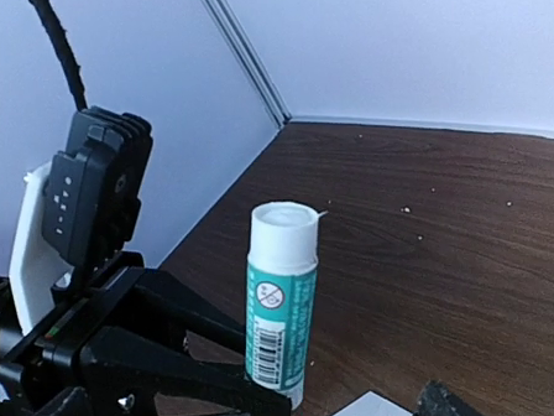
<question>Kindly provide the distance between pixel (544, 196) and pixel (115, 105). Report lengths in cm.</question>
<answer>66.3 cm or so.</answer>
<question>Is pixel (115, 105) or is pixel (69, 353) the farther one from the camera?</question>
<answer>pixel (115, 105)</answer>
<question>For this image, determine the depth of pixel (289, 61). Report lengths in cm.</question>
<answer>It's roughly 77.6 cm from the lens.</answer>
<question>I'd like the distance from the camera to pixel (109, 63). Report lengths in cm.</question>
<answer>Roughly 64.1 cm from the viewpoint.</answer>
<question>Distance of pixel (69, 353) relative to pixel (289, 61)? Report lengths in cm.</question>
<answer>I get 73.4 cm.</answer>
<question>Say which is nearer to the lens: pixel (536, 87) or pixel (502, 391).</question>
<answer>It's pixel (502, 391).</answer>
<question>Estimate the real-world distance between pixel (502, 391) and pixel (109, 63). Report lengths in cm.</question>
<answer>I'd say 71.5 cm.</answer>
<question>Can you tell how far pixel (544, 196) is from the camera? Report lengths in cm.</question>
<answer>I'd say 44.6 cm.</answer>
